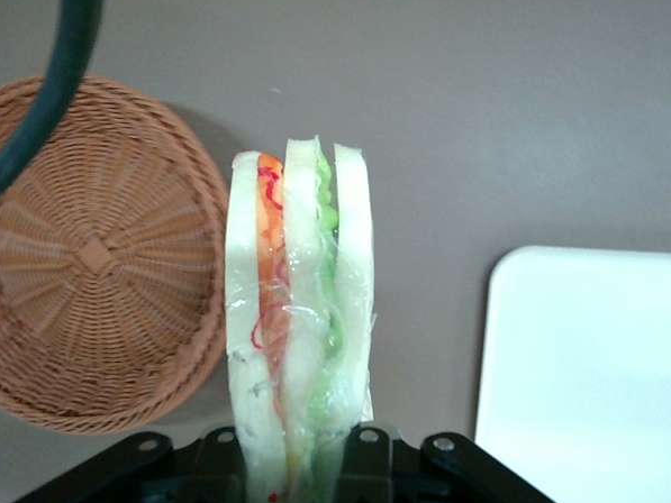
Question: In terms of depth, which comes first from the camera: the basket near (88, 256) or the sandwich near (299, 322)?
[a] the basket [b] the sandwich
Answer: b

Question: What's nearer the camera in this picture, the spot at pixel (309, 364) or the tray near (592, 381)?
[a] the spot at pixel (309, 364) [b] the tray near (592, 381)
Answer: a

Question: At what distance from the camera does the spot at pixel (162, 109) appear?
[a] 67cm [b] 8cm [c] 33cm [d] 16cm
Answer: c

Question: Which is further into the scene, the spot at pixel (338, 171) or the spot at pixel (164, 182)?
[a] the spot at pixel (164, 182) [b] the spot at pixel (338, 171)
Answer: a

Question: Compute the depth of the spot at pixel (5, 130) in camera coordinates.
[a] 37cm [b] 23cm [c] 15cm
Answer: a

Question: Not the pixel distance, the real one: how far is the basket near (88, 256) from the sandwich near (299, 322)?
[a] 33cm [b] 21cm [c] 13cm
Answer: a

